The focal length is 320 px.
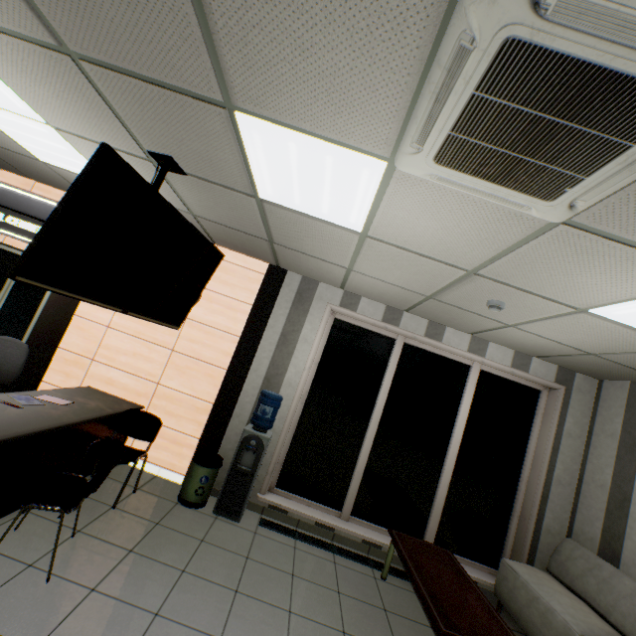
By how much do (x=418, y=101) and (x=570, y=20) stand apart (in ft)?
1.81

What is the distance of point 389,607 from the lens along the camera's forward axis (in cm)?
330

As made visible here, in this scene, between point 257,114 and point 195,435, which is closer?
point 257,114

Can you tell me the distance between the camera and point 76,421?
3127 mm

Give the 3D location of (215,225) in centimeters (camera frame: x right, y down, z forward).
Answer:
(-127, -115, 394)

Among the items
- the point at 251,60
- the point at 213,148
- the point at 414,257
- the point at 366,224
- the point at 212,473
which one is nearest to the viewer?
the point at 251,60

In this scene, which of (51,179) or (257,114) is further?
(51,179)

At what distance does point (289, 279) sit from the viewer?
188 inches

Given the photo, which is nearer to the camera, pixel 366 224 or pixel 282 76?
pixel 282 76

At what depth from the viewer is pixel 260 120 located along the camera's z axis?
1871 millimetres

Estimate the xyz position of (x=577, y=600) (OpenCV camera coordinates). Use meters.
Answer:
(2.86, 3.11, 3.50)

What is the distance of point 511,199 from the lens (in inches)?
66.6

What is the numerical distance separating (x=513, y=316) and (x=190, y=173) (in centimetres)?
353

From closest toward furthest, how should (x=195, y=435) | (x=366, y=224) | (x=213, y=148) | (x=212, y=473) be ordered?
(x=213, y=148) → (x=366, y=224) → (x=212, y=473) → (x=195, y=435)

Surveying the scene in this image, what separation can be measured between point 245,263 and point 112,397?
259cm

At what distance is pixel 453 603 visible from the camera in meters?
2.81

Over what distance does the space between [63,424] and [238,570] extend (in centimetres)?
216

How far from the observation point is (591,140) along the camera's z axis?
1.24 metres

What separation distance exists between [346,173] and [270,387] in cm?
325

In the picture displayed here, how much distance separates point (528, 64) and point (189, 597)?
385 centimetres

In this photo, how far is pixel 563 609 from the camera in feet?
10.7

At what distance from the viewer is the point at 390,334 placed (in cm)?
484

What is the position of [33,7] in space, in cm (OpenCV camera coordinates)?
(-148, -161, 165)
